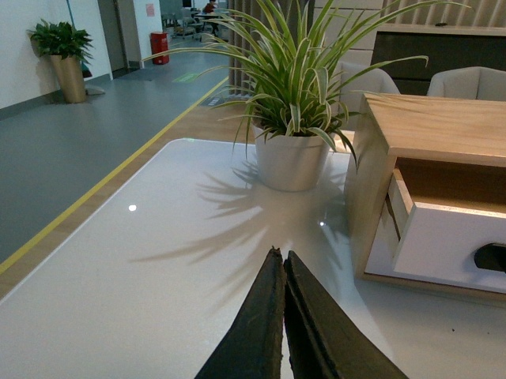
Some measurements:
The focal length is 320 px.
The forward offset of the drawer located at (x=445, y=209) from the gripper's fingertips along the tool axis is one hundred fifty millimetres.
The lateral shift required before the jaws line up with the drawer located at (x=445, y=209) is one hundred fifty-eight millimetres to the right.
